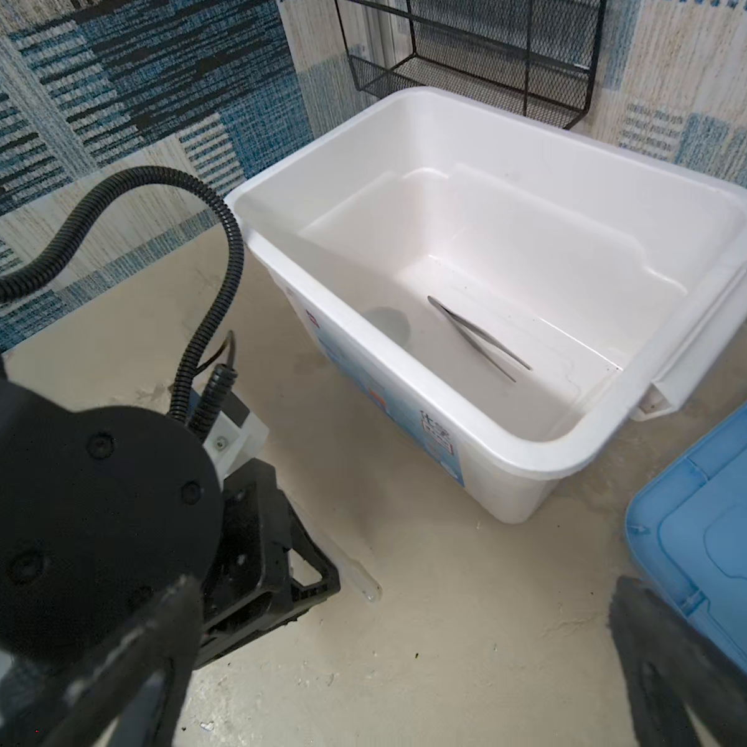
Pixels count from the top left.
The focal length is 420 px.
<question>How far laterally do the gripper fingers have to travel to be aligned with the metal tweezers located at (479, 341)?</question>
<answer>3.1 in to the right</answer>
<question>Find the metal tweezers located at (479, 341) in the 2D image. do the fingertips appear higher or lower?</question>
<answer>Lower</answer>
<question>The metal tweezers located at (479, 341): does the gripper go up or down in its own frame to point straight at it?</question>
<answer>Down</answer>
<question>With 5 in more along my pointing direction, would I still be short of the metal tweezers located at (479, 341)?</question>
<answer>Yes</answer>
